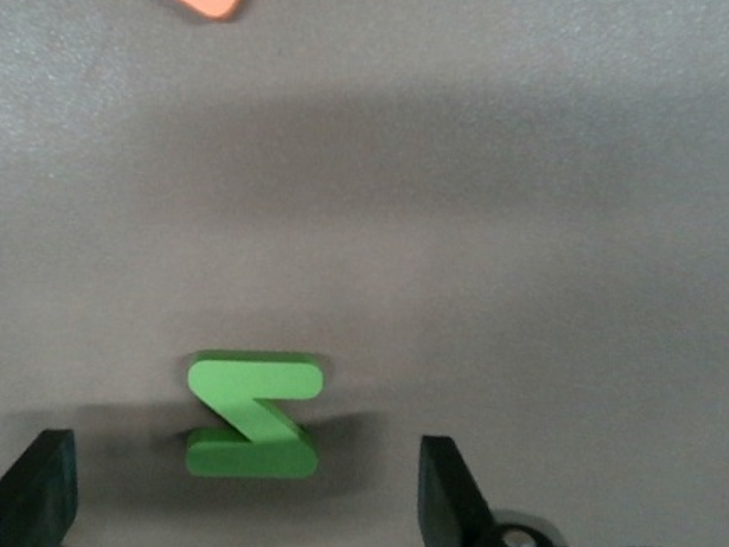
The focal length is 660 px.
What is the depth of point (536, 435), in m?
0.169
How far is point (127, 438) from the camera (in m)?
0.163
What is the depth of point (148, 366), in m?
0.160
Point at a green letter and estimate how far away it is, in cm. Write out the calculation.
Position in the image: (236, 382)
Edges: (252, 477), (256, 353)
Size in the image = √((256 − 252)² + (477 − 353)²) = 124 px
Actual size ≈ 3.1 cm
Depth = focal length × actual size ÷ size in the image = 660 × 3.1 ÷ 124 = 16.5 cm
